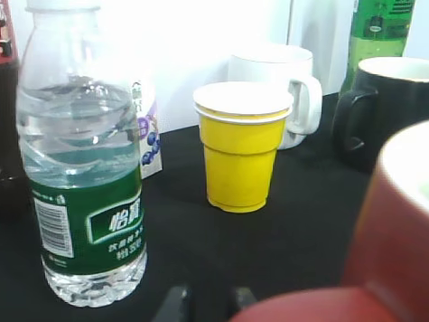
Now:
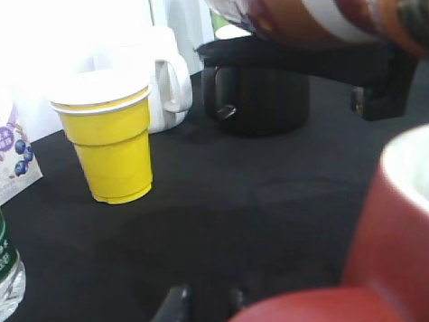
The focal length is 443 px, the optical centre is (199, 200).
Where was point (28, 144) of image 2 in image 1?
[157, 137]
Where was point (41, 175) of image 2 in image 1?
[160, 168]
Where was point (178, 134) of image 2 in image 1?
[295, 156]
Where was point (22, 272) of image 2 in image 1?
[145, 258]
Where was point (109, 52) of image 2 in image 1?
[247, 64]
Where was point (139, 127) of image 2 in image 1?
[272, 144]
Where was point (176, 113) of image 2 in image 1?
[297, 135]
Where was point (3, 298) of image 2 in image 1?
[127, 278]
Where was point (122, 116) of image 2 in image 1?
[260, 130]
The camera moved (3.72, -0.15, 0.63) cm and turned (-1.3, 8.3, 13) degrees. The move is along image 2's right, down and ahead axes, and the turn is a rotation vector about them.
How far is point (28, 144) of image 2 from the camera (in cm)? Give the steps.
Match in image 1: (157, 137)
Lens distortion: small
Without the rotation = (157, 137) rotated by (1.3, -8.3, -13) degrees = (76, 144)
Disparity in x = 76 − 28 = 48 px
Pixels from centre = 76 − 199 = -123 px
Depth = (focal length × move right − pixels from centre × move ahead) ÷ disparity = (443 × 3.72 − (-123) × 0.63) ÷ 48 = (1647.96 − (-77.49)) ÷ 48 = 1725.45 ÷ 48 = 35.9 cm
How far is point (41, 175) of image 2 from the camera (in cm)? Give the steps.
Match in image 1: (160, 168)
Lens distortion: small
Without the rotation = (160, 168) rotated by (1.3, -8.3, -13) degrees = (87, 174)
Disparity in x = 87 − 41 = 46 px
Pixels from centre = 87 − 199 = -112 px
Depth = (focal length × move right − pixels from centre × move ahead) ÷ disparity = (443 × 3.72 − (-112) × 0.63) ÷ 46 = (1647.96 − (-70.56)) ÷ 46 = 1718.52 ÷ 46 = 37.4 cm
